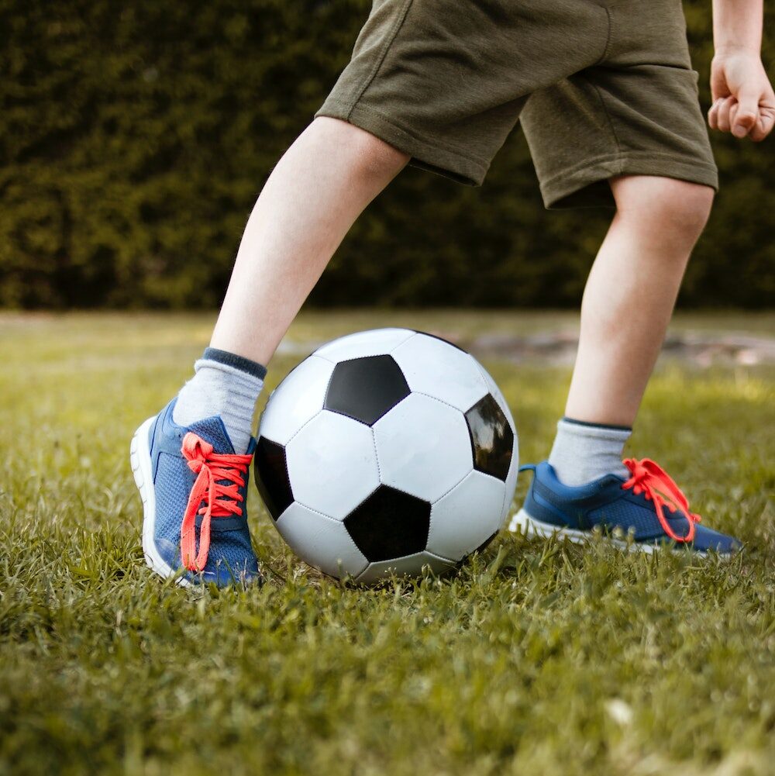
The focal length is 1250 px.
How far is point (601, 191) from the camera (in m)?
1.195
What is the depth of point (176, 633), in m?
0.888
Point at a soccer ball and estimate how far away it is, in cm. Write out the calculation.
Pixel: (388, 455)
Edges: (257, 478), (516, 434)
Span in the image = √((516 − 257)² + (478 − 434)²) = 263 px
Real span ≈ 21.0 cm
Depth = focal length × real span / span in the image = 1250 × 21.0 / 263 = 99.8 cm
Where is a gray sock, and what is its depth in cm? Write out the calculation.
Pixel: (222, 394)
Edges: (225, 350), (234, 452)
Span in the image = √((234 − 225)² + (452 − 350)²) = 102 px
Real span ≈ 8.1 cm
Depth = focal length × real span / span in the image = 1250 × 8.1 / 102 = 99.3 cm
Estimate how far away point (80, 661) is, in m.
0.845
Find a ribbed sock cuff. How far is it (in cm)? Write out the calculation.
Pixel: (235, 361)
Edges: (204, 351), (265, 372)
Span in the image = √((265 − 204)² + (372 − 351)²) = 65 px
Real span ≈ 5.2 cm
Depth = focal length × real span / span in the image = 1250 × 5.2 / 65 = 100.0 cm
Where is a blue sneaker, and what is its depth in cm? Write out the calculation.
Pixel: (618, 512)
Edges: (525, 500), (739, 544)
Span in the image = √((739 − 525)² + (544 − 500)²) = 218 px
Real span ≈ 20.0 cm
Depth = focal length × real span / span in the image = 1250 × 20.0 / 218 = 114.7 cm
